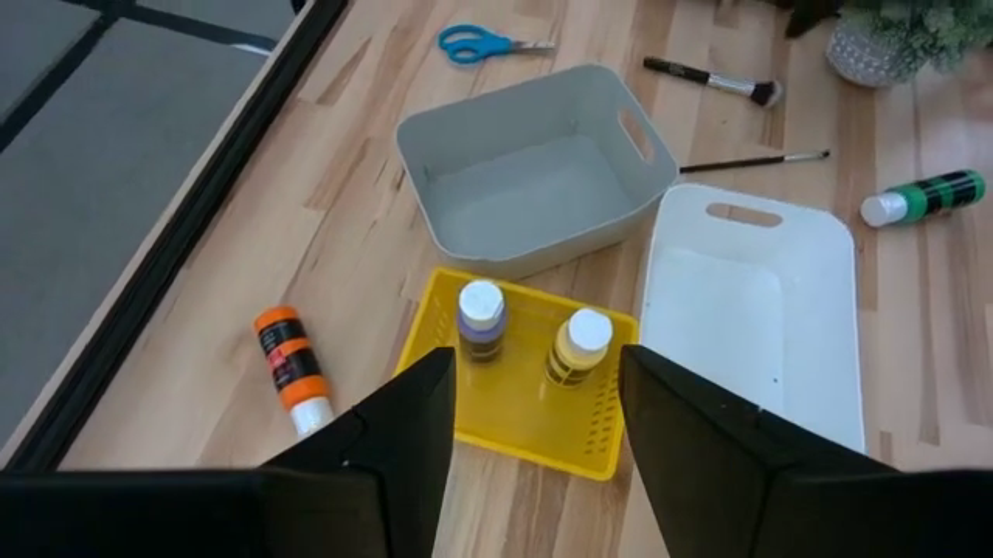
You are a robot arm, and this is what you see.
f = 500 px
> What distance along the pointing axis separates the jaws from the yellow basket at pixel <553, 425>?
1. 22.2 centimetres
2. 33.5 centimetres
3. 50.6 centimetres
1
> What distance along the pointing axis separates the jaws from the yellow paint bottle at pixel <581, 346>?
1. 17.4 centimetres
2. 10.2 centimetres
1
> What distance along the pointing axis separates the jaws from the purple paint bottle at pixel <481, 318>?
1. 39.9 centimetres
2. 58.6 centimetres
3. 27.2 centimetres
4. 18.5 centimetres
4
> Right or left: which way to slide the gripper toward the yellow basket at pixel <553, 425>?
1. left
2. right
2
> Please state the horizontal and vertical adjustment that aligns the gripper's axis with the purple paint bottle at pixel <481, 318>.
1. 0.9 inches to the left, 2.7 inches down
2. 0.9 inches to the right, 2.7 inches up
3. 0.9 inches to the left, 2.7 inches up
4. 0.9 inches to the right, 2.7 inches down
1
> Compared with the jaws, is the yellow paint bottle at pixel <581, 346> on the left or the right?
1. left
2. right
2
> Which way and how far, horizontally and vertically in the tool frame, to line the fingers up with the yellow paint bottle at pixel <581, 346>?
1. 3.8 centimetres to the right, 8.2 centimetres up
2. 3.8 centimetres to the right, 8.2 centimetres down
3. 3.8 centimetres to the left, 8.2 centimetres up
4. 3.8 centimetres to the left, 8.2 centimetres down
2
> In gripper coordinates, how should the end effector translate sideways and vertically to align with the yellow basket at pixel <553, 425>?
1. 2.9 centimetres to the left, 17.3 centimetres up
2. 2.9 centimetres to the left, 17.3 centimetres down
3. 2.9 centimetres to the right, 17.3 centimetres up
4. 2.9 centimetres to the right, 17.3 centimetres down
4
